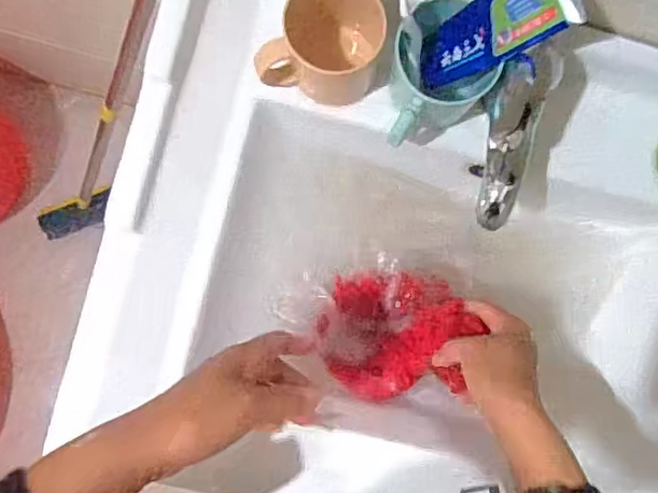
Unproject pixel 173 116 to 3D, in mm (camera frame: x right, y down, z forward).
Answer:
(-130, -110, 555)

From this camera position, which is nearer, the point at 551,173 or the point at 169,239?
the point at 169,239

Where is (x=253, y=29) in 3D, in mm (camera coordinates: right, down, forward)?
(-66, -195, 578)

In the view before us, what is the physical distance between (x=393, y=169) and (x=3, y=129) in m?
0.931

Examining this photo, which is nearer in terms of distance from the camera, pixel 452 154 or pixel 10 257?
pixel 452 154

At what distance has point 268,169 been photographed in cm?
61.6

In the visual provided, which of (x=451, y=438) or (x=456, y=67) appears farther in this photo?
(x=451, y=438)

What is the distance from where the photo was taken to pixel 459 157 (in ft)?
2.070

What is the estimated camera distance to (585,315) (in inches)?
24.78

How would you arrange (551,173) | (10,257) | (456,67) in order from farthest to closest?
(10,257) > (551,173) > (456,67)

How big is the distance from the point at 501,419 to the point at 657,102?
331 millimetres

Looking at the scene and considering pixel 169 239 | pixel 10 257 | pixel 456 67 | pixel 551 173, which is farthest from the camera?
pixel 10 257

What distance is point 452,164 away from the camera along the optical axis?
636 millimetres

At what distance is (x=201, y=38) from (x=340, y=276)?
0.256 m

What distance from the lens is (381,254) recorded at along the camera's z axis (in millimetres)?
646

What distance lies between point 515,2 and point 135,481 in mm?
397

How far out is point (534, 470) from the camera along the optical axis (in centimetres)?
44.4

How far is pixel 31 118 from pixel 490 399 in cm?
116.8

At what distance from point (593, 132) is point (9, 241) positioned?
44.48 inches

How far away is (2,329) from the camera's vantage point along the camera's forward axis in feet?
4.419

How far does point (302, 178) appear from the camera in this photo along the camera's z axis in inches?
24.81

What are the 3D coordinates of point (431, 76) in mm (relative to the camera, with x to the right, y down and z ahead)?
(89, -146, 533)

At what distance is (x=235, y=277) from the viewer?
61.2cm
